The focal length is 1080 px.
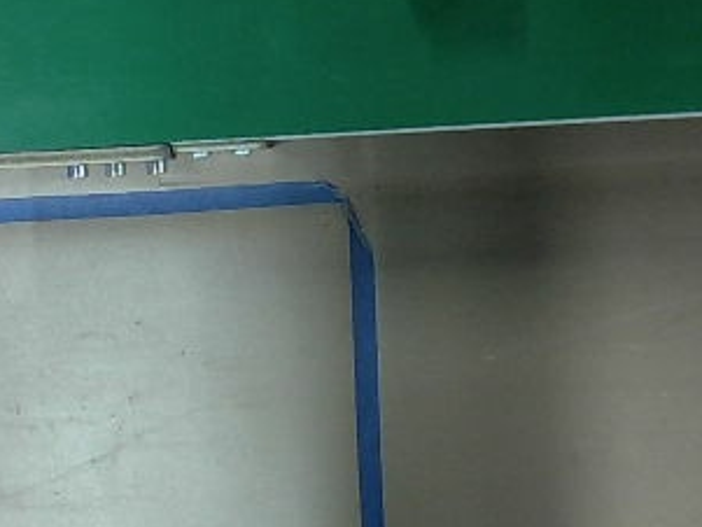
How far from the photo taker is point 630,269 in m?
0.465

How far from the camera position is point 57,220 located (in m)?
0.446

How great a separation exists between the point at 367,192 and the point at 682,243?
0.132m

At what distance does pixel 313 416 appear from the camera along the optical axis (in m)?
0.461

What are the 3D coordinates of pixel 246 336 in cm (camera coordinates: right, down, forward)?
(-4.4, 3.1, 45.6)

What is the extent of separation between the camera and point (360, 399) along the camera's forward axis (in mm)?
462

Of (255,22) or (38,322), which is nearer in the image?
(255,22)

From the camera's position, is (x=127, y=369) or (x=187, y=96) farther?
(x=127, y=369)

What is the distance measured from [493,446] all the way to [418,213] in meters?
0.105

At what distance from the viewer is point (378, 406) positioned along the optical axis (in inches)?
18.21

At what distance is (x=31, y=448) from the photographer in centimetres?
45.3

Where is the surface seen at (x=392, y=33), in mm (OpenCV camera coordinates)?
(14, -79, 381)

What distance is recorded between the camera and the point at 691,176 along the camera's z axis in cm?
46.4

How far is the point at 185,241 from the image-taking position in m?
0.451

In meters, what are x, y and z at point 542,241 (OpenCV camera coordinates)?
(0.079, -0.009, 0.462)

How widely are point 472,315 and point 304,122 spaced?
5.02 inches

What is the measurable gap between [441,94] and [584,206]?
10.7 cm

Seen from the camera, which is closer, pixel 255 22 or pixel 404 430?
pixel 255 22

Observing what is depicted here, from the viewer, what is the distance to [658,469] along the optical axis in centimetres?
47.3

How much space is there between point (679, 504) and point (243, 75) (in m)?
0.264

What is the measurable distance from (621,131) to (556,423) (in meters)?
0.124
